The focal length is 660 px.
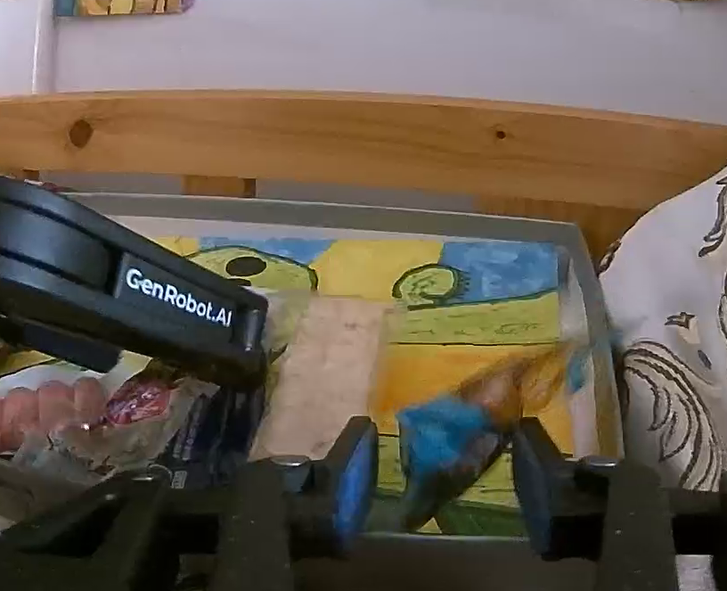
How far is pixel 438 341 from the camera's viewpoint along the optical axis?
31.2 cm

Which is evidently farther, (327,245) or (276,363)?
(327,245)

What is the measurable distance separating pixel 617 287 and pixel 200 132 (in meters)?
0.274

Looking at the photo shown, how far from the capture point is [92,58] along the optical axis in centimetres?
48.4

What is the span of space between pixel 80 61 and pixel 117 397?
1.212 ft

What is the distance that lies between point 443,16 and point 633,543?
416 millimetres

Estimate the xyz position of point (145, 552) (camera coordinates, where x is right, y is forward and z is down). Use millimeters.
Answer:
(-26, 72, 30)

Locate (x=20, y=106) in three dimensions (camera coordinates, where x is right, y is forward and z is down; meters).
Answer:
(-0.258, 0.433, -0.135)

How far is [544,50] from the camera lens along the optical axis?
41.3 centimetres

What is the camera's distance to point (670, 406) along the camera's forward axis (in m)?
0.195

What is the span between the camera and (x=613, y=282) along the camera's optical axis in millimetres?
277

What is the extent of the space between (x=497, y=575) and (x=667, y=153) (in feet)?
0.932

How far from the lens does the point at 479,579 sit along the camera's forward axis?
0.153 metres

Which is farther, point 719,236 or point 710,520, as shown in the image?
point 719,236

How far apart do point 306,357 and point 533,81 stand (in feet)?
0.900

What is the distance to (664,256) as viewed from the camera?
0.846 feet

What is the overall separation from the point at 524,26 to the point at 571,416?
11.31 inches

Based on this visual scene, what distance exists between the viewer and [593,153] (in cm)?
35.7

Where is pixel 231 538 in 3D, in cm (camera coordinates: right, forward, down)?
(-1.6, 7.6, 2.9)

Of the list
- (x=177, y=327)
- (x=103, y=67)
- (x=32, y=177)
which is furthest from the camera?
(x=103, y=67)

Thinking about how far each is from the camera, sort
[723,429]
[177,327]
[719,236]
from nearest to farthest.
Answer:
[177,327], [723,429], [719,236]

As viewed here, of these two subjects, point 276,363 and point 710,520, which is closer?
point 710,520

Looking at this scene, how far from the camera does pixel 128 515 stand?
0.264 feet
